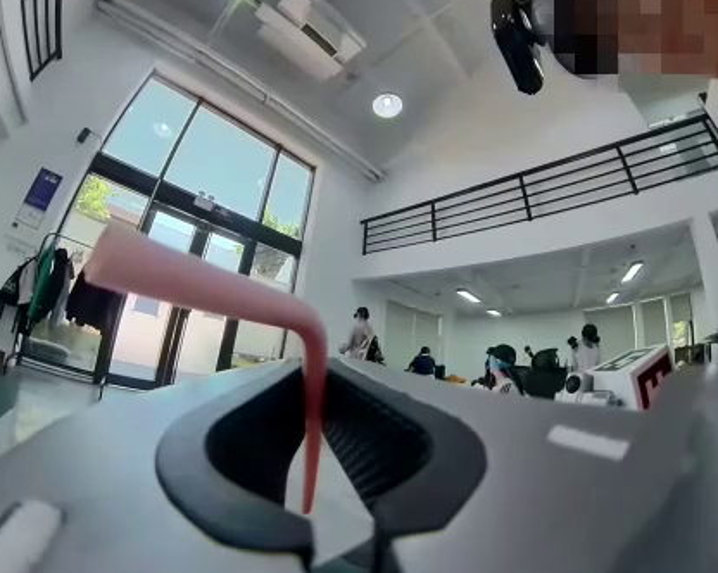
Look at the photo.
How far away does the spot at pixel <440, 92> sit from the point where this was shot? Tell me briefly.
Approximately 4.41 metres.
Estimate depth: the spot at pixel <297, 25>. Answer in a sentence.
It's roughly 2.48 metres from the lens.
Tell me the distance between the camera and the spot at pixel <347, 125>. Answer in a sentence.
I'd say 5.08 metres.
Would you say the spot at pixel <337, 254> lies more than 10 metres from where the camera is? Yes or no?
no
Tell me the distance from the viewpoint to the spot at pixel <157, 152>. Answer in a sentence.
It's roughly 2.61 metres from the lens.
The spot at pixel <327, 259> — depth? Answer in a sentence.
The camera is 4.62 metres from the spot at pixel <327, 259>.
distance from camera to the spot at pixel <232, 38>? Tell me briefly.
About 2.88 metres.
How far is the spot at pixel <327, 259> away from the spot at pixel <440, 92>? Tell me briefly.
Estimated: 4.17 metres.
